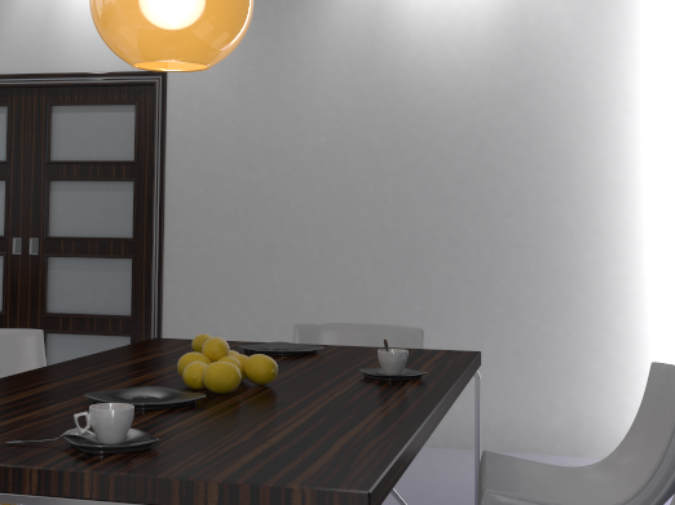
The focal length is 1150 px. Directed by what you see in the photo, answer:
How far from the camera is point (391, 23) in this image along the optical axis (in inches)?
246

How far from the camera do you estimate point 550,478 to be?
3371 millimetres

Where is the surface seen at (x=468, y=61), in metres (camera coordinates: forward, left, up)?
(6.18, -0.71, 1.03)

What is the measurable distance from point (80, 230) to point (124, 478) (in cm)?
500

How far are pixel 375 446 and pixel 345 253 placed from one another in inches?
166

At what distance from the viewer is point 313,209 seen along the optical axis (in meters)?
6.37

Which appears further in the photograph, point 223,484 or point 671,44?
point 671,44

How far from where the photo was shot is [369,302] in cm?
632

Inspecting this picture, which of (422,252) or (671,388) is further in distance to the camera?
(422,252)

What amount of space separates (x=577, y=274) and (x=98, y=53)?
2.99 meters

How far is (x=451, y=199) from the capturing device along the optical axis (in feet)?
20.4

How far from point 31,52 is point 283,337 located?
228cm

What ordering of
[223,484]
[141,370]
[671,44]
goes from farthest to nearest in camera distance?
[671,44]
[141,370]
[223,484]

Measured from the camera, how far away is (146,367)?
10.5 feet

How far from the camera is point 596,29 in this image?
6.04 m

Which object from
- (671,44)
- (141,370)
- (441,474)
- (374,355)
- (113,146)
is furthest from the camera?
(113,146)

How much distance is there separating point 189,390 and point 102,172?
4.08 metres

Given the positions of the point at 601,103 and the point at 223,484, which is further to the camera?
the point at 601,103

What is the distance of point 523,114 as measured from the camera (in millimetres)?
6127

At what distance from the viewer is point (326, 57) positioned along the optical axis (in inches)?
249

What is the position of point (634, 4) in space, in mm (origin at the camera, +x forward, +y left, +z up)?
(6000, -1550, 1299)

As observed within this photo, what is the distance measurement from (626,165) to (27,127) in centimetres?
344

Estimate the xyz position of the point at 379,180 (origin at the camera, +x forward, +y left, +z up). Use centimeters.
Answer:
(629, -23, 40)
